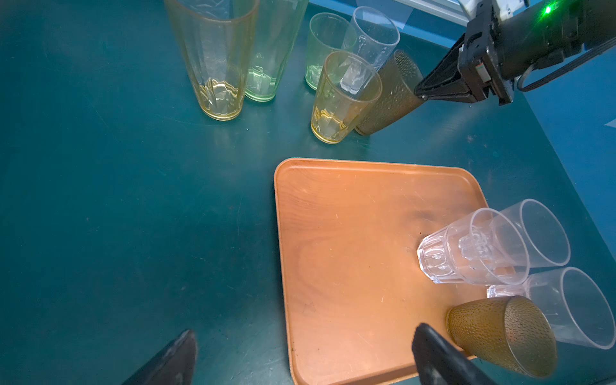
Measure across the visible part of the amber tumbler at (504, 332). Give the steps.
Actual size ~ 7.2 cm
Opposite edges: (494, 363), (516, 296)
Size in the image = sqrt((516 - 494)**2 + (363 - 296)**2) = 71 px
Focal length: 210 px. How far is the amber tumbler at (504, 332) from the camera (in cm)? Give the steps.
Distance = focal length * actual size / size in the image = 210 * 7.2 / 71 = 21.3 cm
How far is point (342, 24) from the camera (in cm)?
33.5
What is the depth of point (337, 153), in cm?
34.1
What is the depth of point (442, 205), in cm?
36.3
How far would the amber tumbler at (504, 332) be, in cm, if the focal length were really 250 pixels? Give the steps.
Distance = focal length * actual size / size in the image = 250 * 7.2 / 71 = 25.4 cm
